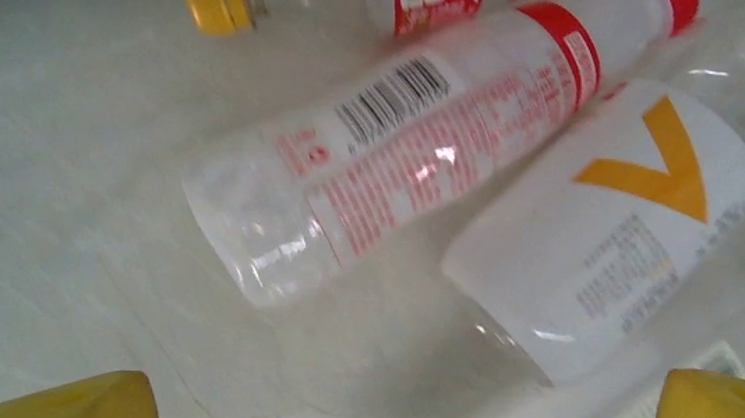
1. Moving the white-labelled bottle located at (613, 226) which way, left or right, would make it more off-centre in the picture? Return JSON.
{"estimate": "right"}
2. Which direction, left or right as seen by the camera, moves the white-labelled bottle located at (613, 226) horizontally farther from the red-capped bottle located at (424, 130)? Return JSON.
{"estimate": "right"}
